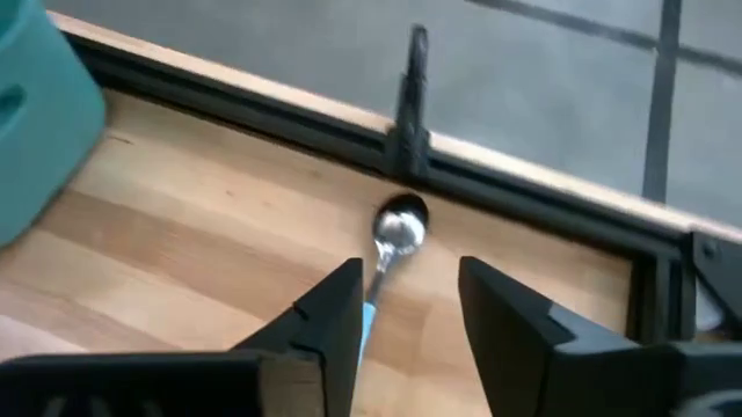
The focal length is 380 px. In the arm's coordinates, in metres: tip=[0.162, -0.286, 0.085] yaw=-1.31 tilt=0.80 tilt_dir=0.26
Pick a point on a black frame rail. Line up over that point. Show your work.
Black frame rail: at (395, 155)
Going straight down, the gripper lands at: (398, 322)
Offset right in the image: about -0.001 m
Offset up in the image: about 0.081 m
Image right, in the arm's axes = (cos(yaw), sin(yaw)) = (cos(-1.31), sin(-1.31)) = (0.258, -0.966)
Image up, in the arm's axes = (-sin(yaw), cos(yaw)) = (0.966, 0.258)
Move = offset right * image right + offset up * image up = -0.001 * (0.258, -0.966) + 0.081 * (0.966, 0.258) = (0.078, 0.022) m
Target = tip + move = (0.162, -0.286) + (0.078, 0.022) = (0.240, -0.264) m
Distance to move = sqrt(0.078^2 + 0.022^2) = 0.081 m
Lined up before moving (within 0.02 m)? 0.081 >= 0.02, so no
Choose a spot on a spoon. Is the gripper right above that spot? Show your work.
Spoon: at (400, 220)
Going straight down, the gripper lands at: (398, 322)
Offset right in the image: about 0.002 m
Offset up in the image: about 0.052 m
Image right, in the arm's axes = (cos(yaw), sin(yaw)) = (cos(-1.31), sin(-1.31)) = (0.258, -0.966)
Image up, in the arm's axes = (-sin(yaw), cos(yaw)) = (0.966, 0.258)
Move = offset right * image right + offset up * image up = 0.002 * (0.258, -0.966) + 0.052 * (0.966, 0.258) = (0.051, 0.011) m
Target = tip + move = (0.162, -0.286) + (0.051, 0.011) = (0.213, -0.275) m
Distance to move = sqrt(0.051^2 + 0.011^2) = 0.052 m
Lined up (within 0.02 m)? 0.052 >= 0.02, so no
